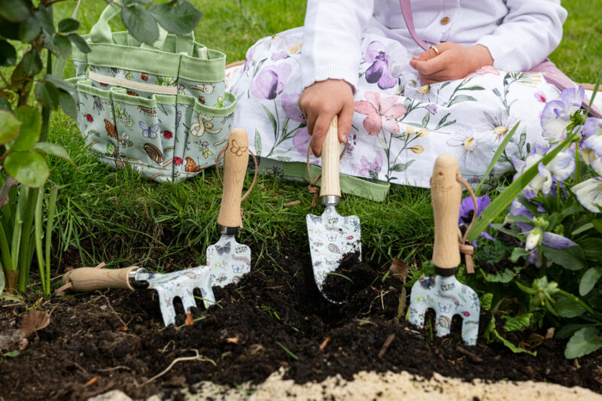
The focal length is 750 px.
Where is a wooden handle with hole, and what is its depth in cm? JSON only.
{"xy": [445, 211], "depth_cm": 70.7}
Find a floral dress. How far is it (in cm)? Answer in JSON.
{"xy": [389, 113], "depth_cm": 105.0}
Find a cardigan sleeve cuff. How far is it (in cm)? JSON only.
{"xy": [330, 75], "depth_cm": 98.2}
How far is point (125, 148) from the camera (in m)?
1.02
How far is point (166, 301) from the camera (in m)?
0.76
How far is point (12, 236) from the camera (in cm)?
78.4
